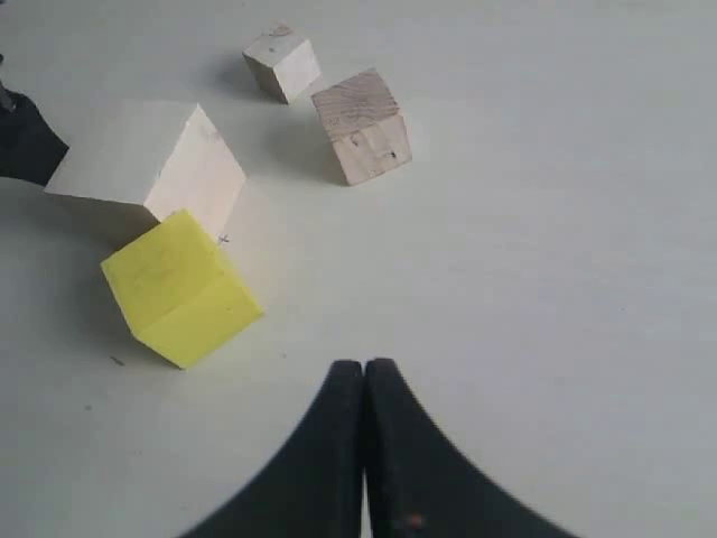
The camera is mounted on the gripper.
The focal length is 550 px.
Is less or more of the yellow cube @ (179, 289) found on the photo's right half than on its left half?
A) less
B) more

A

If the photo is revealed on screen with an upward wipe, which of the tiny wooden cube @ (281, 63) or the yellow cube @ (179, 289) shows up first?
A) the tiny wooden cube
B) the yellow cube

B

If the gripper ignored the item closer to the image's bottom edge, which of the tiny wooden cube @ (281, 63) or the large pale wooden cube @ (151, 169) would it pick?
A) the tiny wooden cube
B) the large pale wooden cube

A

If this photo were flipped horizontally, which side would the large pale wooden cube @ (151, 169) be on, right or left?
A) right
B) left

A

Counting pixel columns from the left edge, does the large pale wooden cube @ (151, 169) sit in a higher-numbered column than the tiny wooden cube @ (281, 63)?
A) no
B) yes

A

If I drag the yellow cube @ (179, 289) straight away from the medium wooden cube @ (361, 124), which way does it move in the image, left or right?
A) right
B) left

B

